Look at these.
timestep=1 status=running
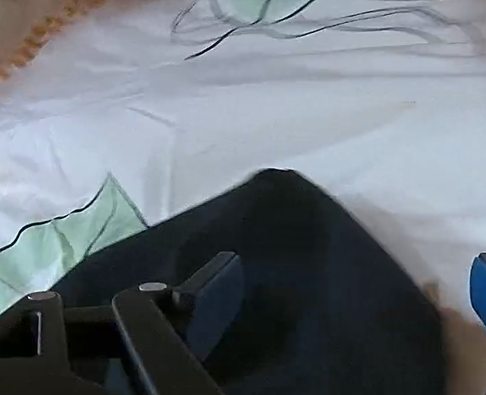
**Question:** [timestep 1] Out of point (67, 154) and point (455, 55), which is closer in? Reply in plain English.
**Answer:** Comparing how far point (67, 154) and point (455, 55) are from the camera, the nearer is point (455, 55).

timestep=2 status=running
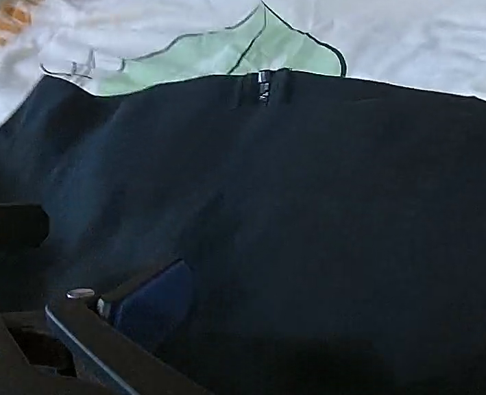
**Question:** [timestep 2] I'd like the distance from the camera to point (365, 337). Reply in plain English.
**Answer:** Measured from the camera, point (365, 337) is 0.182 m away.

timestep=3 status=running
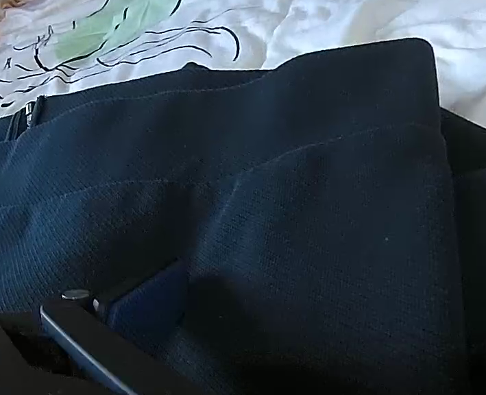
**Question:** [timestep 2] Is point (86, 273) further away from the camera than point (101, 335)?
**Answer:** Yes

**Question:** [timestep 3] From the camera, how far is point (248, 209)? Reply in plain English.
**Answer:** Point (248, 209) is at a depth of 0.130 m.

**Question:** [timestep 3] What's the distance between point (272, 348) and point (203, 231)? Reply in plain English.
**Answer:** The segment joining point (272, 348) and point (203, 231) has a length of 0.043 m.

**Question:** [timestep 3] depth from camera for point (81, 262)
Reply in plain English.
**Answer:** Relative to the camera, point (81, 262) sits at a depth of 0.147 m.

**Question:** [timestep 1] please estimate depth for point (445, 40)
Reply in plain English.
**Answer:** The camera is separated from point (445, 40) by 0.323 m.

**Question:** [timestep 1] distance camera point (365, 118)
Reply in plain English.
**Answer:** The picture puts point (365, 118) at a depth of 0.293 m.

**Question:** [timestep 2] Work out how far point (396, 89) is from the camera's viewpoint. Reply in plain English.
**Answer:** Seen from the camera, point (396, 89) lies at a depth of 0.274 m.

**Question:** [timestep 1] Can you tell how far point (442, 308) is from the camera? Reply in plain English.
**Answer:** Relative to the camera, point (442, 308) sits at a depth of 0.201 m.

